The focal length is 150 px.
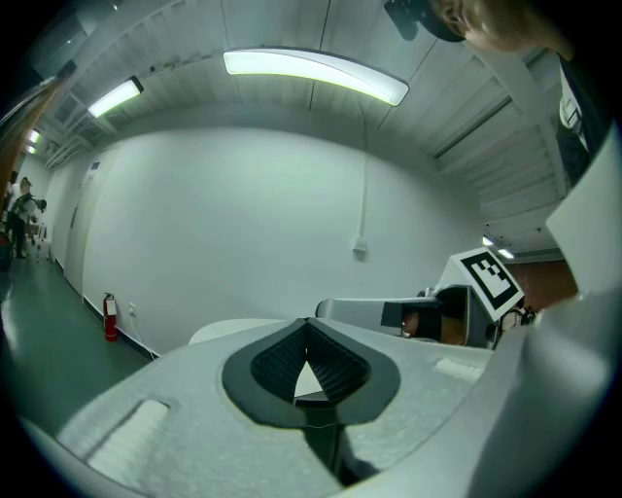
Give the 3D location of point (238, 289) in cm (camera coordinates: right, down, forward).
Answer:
(-47.9, 28.0, 89.8)

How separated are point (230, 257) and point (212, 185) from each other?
592 millimetres

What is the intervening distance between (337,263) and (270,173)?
834 millimetres

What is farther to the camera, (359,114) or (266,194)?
(359,114)

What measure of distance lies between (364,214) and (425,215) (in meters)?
0.685

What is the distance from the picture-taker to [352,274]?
1.009m

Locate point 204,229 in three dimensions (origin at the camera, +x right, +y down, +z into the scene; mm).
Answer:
(-761, -132, 915)

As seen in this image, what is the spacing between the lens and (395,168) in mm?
1196

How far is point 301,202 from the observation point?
1027 millimetres

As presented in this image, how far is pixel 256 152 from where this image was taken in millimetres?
1036

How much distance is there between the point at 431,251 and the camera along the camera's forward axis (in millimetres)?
1140

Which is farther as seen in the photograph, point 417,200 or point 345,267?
point 417,200

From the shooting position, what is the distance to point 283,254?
3.165ft

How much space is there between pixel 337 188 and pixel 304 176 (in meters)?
0.270

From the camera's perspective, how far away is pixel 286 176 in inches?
40.92

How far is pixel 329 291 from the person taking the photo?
97.4cm
